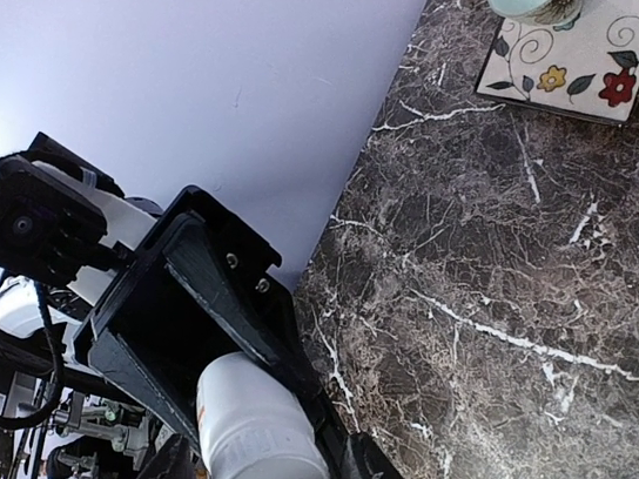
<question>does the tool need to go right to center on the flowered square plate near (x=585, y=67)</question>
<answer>Yes</answer>
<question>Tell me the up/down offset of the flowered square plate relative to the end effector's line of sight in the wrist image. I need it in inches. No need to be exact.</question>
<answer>5 inches up</answer>
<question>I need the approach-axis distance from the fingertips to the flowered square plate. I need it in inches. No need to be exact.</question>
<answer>10 inches</answer>
